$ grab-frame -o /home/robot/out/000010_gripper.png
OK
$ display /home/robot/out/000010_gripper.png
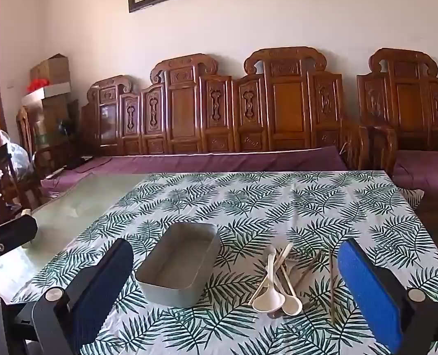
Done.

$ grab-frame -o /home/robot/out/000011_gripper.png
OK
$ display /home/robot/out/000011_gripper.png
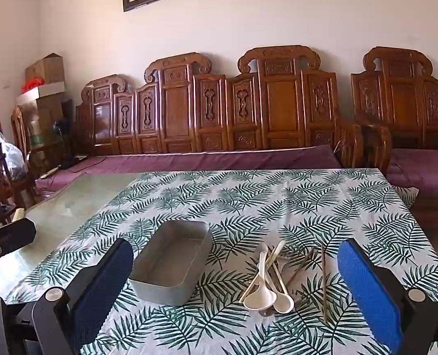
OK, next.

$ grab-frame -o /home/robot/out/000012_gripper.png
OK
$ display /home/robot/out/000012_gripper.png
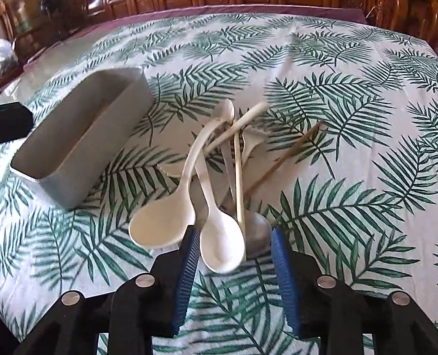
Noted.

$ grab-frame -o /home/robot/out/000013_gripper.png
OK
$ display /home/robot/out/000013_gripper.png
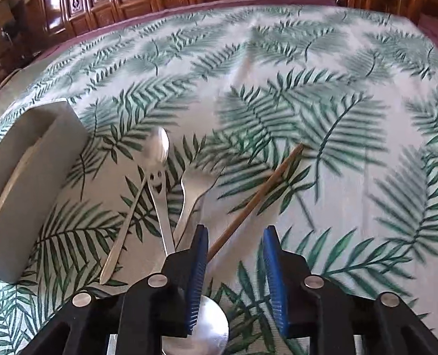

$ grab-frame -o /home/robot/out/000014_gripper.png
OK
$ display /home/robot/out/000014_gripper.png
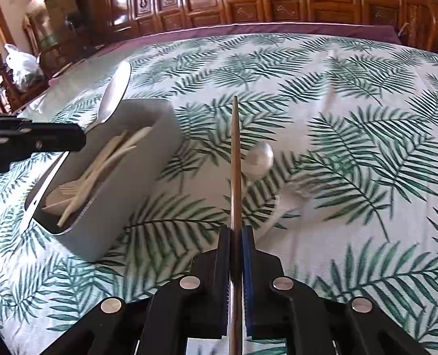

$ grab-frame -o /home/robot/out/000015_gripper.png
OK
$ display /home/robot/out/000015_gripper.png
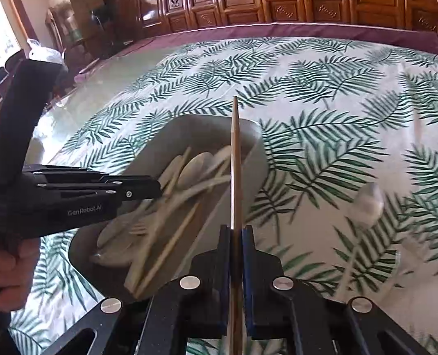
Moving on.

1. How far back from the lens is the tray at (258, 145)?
I'd say 0.23 metres.
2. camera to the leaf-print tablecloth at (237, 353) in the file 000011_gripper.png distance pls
Approximately 0.31 metres.
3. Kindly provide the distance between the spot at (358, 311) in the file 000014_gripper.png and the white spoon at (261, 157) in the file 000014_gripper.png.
It's about 0.22 metres.
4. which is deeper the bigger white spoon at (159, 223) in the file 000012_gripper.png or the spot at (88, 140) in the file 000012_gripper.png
The spot at (88, 140) in the file 000012_gripper.png, it's more distant.
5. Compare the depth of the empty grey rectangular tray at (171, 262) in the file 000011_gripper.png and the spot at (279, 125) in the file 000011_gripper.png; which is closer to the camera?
The nearer one is the empty grey rectangular tray at (171, 262) in the file 000011_gripper.png.
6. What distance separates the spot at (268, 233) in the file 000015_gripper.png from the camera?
It's 0.22 metres away.
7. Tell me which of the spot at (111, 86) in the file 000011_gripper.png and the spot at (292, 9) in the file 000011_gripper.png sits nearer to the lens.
The spot at (292, 9) in the file 000011_gripper.png, by the look of it.
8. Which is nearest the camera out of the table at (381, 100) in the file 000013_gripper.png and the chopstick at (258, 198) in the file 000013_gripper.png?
Should be the chopstick.
